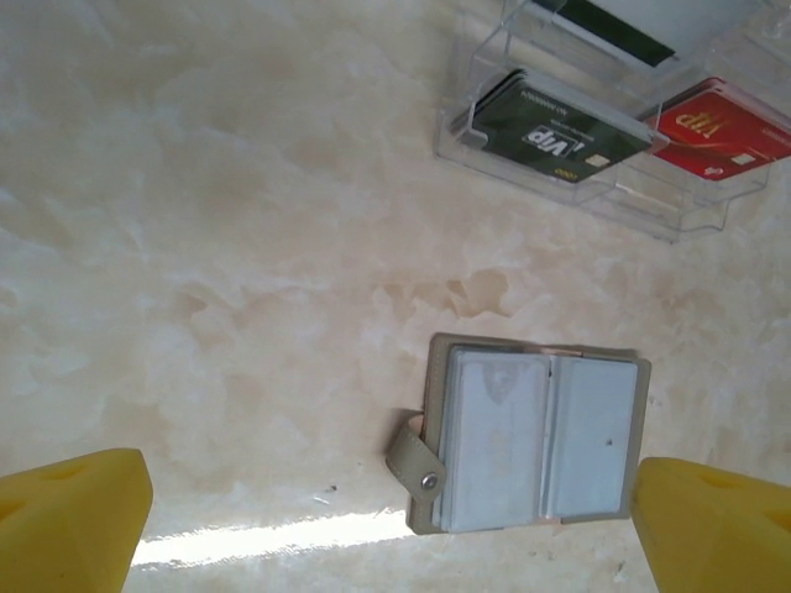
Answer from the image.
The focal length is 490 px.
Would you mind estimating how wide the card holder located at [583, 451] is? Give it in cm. 10 cm
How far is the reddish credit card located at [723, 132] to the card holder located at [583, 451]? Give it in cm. 19 cm
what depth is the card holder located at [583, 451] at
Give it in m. 0.29 m
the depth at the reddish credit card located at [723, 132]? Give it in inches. 10 in
